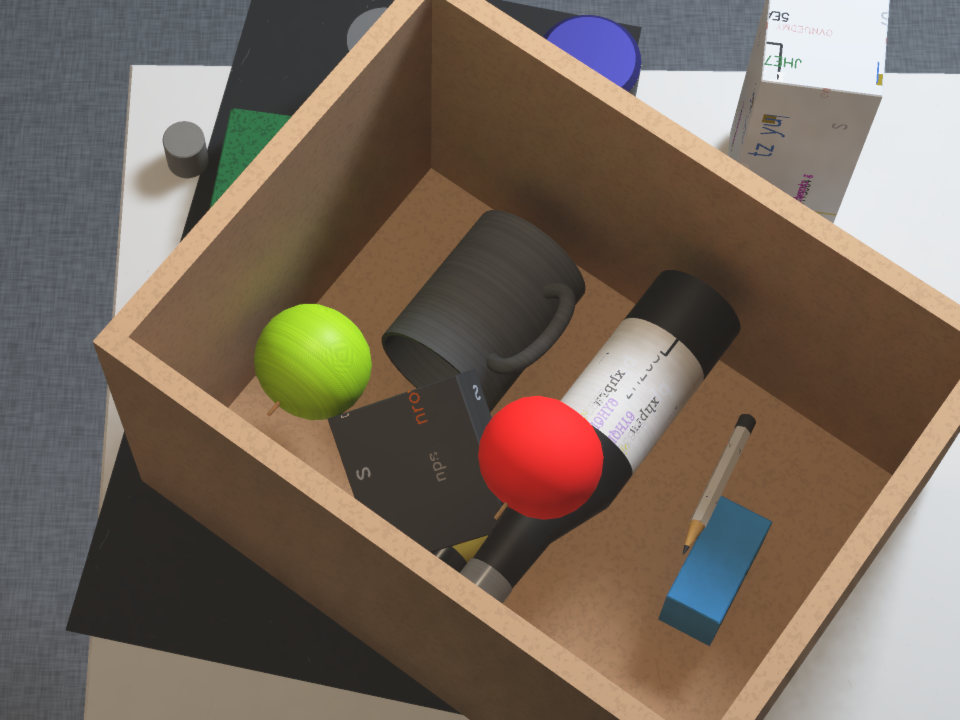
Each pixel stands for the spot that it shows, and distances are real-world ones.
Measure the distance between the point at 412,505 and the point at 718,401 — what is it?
232mm

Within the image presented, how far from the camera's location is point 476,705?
4.153ft

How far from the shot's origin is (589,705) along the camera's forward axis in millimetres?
1102

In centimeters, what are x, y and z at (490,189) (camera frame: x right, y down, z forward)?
(0.7, -11.2, 141.7)

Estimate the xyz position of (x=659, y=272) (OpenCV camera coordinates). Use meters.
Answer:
(0.113, -0.055, 1.355)

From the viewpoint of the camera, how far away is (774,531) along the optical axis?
135.6 centimetres

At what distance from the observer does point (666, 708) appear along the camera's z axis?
1310 millimetres

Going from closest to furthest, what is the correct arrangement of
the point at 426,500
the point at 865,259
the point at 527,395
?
the point at 865,259 < the point at 426,500 < the point at 527,395

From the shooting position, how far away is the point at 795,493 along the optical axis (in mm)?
1367

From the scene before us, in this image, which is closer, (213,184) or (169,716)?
(169,716)

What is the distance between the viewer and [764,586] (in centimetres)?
134.2

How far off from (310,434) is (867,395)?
350mm

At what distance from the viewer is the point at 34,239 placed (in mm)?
2281

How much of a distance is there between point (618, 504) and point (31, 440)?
3.259ft

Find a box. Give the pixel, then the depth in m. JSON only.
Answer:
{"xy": [422, 461], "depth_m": 1.270}

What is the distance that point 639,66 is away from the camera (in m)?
1.351

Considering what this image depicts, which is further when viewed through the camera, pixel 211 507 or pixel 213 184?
pixel 213 184

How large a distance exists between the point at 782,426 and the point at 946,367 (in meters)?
0.185
